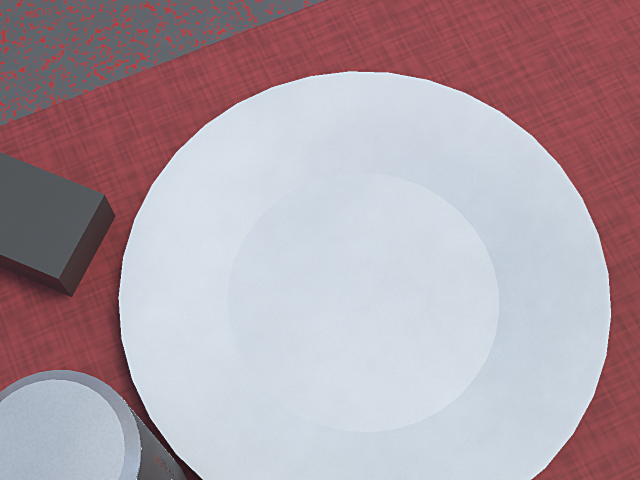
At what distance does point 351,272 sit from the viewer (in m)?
0.464

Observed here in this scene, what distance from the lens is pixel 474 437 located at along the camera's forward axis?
43.1cm

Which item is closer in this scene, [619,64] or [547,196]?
[547,196]

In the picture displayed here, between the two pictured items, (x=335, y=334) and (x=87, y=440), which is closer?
(x=87, y=440)

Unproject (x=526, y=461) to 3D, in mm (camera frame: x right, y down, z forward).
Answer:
(84, 90, 420)

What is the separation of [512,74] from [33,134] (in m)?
0.234

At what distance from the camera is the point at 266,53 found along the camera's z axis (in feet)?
1.673

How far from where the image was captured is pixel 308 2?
5.240ft

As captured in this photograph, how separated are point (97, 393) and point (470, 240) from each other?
212 mm

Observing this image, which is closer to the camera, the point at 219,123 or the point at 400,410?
the point at 400,410

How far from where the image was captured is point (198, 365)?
442mm

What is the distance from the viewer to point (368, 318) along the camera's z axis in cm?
45.7

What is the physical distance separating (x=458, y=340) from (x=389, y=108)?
0.371 feet

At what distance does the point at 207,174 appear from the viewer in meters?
0.471

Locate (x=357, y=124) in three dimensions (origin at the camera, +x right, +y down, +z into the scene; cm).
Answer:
(1.8, -5.4, 48.2)

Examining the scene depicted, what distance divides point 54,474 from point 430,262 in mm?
214

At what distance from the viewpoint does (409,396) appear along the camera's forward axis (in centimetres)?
44.4
